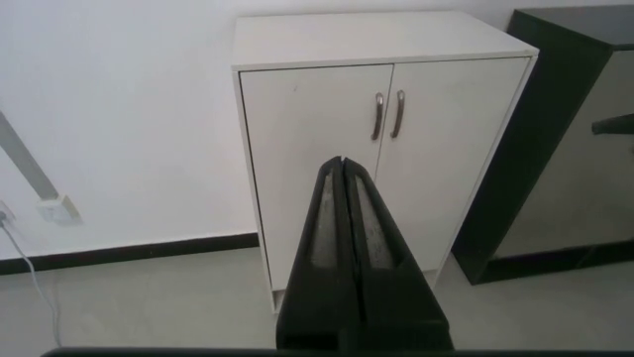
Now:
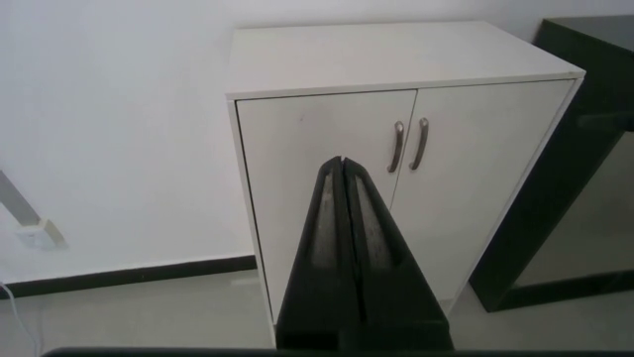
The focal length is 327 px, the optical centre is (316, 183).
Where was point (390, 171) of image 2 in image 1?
[373, 139]
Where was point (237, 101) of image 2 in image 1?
[240, 72]
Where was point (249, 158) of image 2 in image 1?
[251, 123]
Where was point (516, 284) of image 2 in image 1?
[496, 255]
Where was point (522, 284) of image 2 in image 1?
[502, 255]
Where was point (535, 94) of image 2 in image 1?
[496, 70]
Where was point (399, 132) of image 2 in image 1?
[380, 103]
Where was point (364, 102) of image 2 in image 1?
[348, 75]
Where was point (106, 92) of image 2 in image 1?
[123, 75]
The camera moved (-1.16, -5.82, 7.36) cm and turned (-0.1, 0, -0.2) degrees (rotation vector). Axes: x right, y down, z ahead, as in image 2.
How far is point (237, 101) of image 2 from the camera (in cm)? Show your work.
Match in image 1: (240, 72)
Lens distortion: small
Corrected for the turn = (240, 72) rotated by (0.1, 0, 0.2) degrees = (240, 71)
Shift in y = 71 - 101 = -30 px
Pixels from centre = 71 - 183 = -112 px
Depth = (focal length · move down - pixels from centre · move ahead) / shift = (327 · (-5.82) - (-112) · 7.36) / (-30) = (-1903.14 - (-824.32)) / (-30) = -1078.82 / (-30) = 36.0 cm
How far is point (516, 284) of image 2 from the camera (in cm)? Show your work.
Match in image 1: (496, 255)
Lens distortion: small
Corrected for the turn = (496, 255) rotated by (0.1, 0, 0.2) degrees = (496, 255)
Shift in y = 255 - 284 = -29 px
Pixels from centre = 255 - 183 = 72 px
Depth = (focal length · move down - pixels from centre · move ahead) / shift = (327 · (-5.82) - 72 · 7.36) / (-29) = (-1903.14 - 529.92) / (-29) = -2433.06 / (-29) = 83.9 cm
